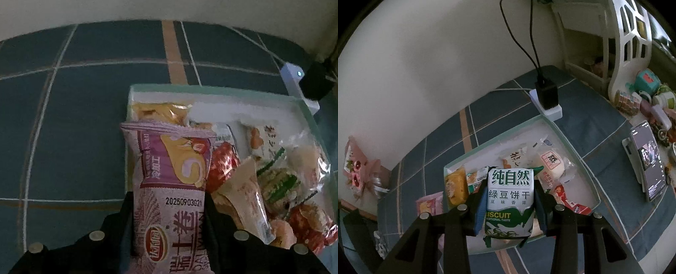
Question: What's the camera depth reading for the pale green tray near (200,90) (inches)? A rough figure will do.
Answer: 11 inches.

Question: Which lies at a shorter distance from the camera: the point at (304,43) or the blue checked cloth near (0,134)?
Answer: The blue checked cloth near (0,134).

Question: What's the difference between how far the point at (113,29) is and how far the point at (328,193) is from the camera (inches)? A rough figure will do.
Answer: 6 inches.

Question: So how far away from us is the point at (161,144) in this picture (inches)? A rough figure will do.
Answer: 4 inches.

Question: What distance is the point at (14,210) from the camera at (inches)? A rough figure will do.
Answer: 7 inches.

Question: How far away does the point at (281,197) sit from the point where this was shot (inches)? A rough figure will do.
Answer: 8 inches.

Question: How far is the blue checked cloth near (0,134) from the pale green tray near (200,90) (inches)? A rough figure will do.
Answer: 12 inches.

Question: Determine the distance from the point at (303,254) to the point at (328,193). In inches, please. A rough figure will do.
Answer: 10 inches.

